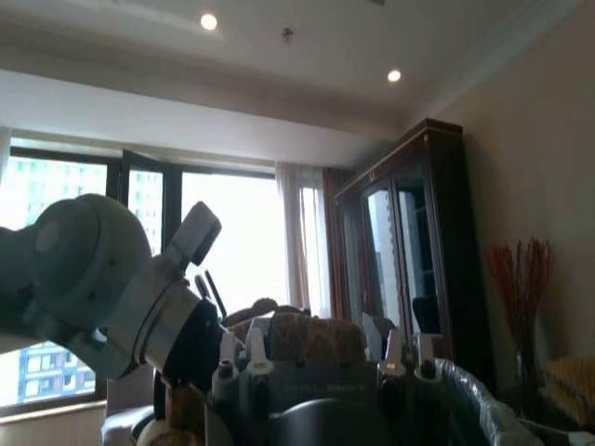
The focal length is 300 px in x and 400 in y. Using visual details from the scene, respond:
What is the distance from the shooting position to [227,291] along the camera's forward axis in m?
3.409

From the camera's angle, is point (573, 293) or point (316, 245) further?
point (316, 245)

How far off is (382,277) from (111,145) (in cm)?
295.7

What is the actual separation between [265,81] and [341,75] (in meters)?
0.671

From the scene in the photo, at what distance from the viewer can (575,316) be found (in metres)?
1.816

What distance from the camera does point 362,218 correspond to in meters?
3.227

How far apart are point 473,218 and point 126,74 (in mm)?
2835

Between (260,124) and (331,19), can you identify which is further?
(260,124)

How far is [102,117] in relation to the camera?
2.511 metres

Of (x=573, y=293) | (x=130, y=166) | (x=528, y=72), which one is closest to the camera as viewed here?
(x=573, y=293)

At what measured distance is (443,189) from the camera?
236.6 centimetres

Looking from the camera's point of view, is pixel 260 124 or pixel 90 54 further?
pixel 260 124

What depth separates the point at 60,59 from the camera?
82.67 inches

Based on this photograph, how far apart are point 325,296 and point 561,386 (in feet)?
7.683

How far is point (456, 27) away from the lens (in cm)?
226.2

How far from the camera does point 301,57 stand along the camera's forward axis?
243.5cm

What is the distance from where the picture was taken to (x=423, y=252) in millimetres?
2457

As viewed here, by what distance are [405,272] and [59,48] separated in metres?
2.916

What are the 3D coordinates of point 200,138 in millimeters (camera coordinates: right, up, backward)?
(-979, 647, -2926)

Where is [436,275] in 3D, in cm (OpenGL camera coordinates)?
(101.9, -26.9, -228.1)

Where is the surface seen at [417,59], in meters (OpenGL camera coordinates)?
(0.982, 1.070, -2.548)

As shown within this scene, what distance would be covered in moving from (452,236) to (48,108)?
127.19 inches

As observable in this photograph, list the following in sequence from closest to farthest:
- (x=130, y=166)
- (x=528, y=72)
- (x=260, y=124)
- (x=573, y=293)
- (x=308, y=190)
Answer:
(x=573, y=293)
(x=528, y=72)
(x=260, y=124)
(x=130, y=166)
(x=308, y=190)
